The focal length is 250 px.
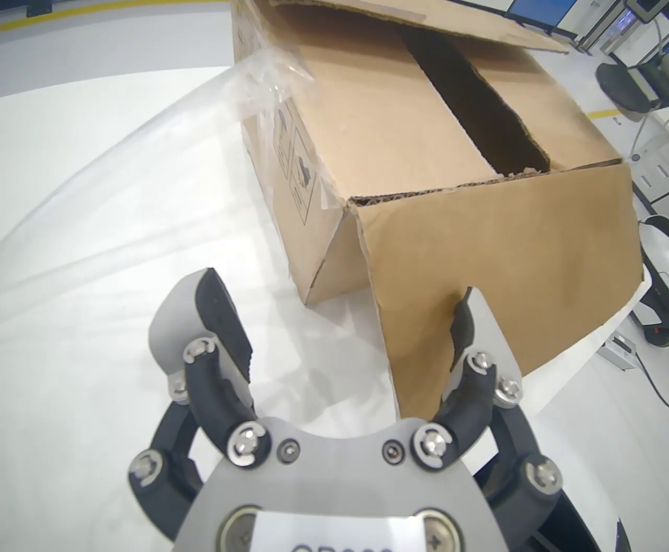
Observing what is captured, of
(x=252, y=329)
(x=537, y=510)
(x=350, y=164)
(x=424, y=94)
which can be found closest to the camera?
(x=537, y=510)

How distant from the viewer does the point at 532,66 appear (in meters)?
0.249

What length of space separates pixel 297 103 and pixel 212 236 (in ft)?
0.579

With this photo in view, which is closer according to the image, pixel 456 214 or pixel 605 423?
pixel 456 214

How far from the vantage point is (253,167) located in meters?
0.298

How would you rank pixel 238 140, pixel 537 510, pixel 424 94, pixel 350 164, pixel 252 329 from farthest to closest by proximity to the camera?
pixel 238 140 > pixel 252 329 > pixel 424 94 > pixel 350 164 > pixel 537 510

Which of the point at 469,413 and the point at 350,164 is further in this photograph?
the point at 350,164

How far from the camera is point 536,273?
0.503 feet

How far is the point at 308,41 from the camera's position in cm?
14.9

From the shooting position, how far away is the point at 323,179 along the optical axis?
0.381 feet

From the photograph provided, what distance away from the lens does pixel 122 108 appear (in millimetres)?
284

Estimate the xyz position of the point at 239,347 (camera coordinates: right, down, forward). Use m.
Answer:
(-0.043, 0.030, 0.104)

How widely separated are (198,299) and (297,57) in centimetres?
14.6

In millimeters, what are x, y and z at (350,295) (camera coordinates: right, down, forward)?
(10, 20, 267)

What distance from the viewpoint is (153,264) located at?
230mm

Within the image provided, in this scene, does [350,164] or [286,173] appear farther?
[286,173]

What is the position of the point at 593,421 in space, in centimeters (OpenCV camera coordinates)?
(111.8, 64.5, 100.2)

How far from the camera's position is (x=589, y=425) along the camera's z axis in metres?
0.991

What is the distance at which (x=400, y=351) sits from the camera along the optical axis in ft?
0.382

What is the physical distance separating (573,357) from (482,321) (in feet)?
1.168

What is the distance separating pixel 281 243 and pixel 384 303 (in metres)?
0.185

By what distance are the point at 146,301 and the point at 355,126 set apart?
8.90 inches
